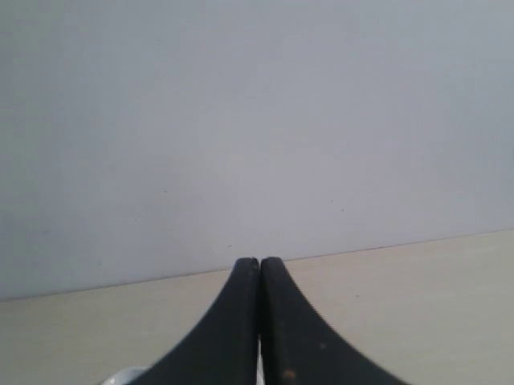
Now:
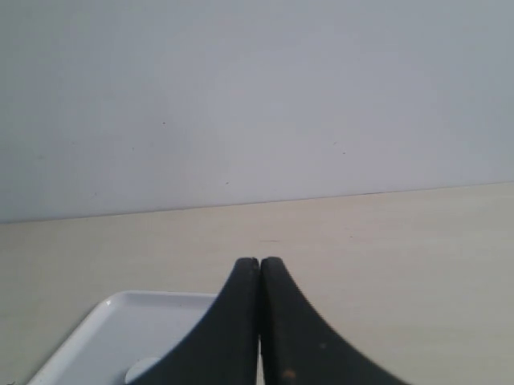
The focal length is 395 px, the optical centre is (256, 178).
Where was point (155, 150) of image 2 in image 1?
[162, 218]
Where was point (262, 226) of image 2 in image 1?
hidden
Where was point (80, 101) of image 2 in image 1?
[91, 176]
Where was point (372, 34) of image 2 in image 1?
[363, 99]
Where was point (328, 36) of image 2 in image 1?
[322, 103]
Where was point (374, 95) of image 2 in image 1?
[371, 154]
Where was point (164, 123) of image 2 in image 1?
[170, 191]
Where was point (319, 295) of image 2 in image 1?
hidden
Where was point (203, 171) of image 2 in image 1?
[210, 236]
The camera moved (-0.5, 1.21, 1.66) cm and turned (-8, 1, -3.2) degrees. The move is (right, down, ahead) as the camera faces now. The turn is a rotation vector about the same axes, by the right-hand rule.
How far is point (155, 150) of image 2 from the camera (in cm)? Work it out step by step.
Same point in image 1: (162, 218)
Lens distortion: small
Without the rotation = (162, 218) rotated by (8, -1, 3.2) degrees = (154, 157)
Parallax in y = 157 - 150 = 7 px, too small to triangulate
Estimated depth ≈ 68.7 cm
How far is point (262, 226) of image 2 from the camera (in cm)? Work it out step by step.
Same point in image 1: hidden, so can't triangulate
Estimated depth ≈ 63.3 cm
